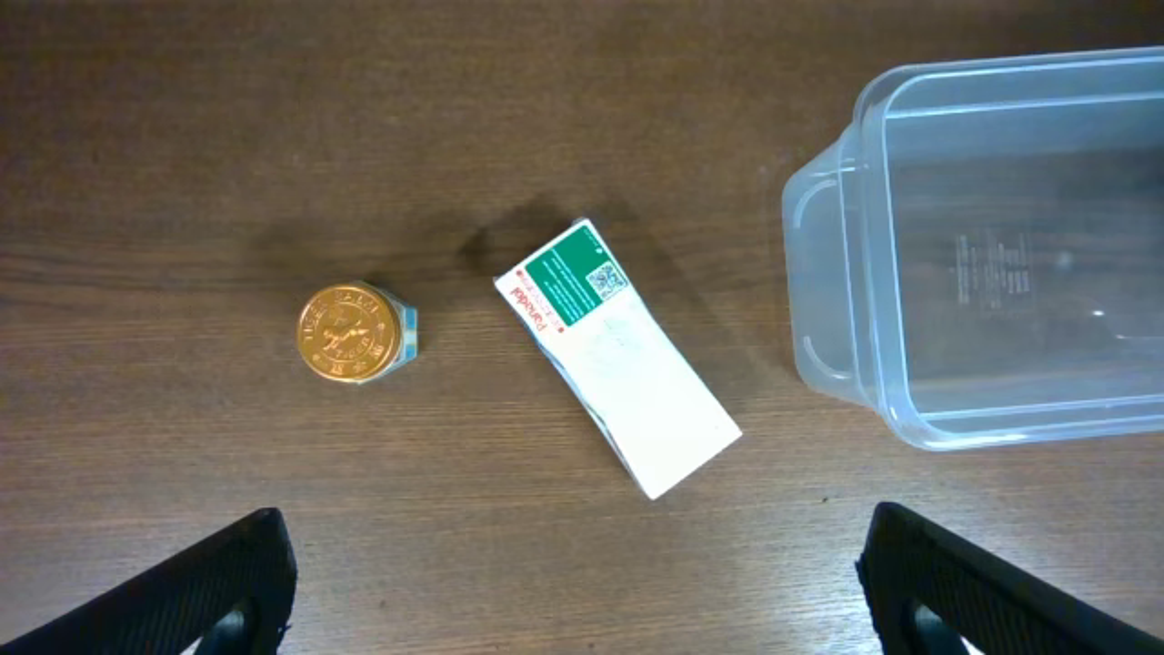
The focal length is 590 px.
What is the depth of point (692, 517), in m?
0.295
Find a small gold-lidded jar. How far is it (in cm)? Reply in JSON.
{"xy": [357, 324], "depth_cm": 23.3}
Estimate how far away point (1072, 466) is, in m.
0.310
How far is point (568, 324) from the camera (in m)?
0.262
